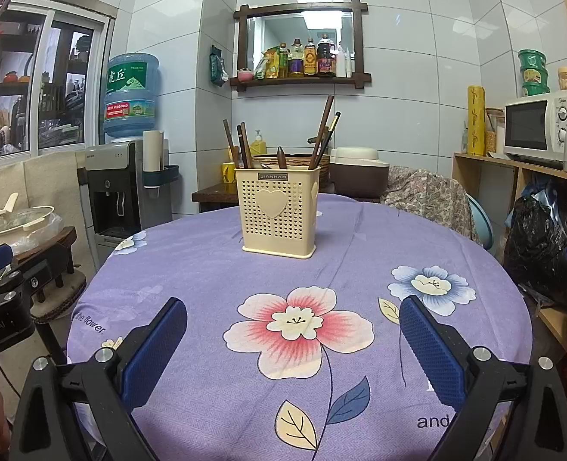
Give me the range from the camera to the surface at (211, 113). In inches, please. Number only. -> 46.8
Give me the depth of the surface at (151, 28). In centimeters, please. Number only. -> 95.5
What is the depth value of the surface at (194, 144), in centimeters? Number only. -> 110.4
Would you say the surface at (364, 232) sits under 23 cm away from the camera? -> no
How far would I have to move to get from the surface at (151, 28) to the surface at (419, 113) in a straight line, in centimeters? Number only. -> 151.2
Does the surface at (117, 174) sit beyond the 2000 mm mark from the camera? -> no
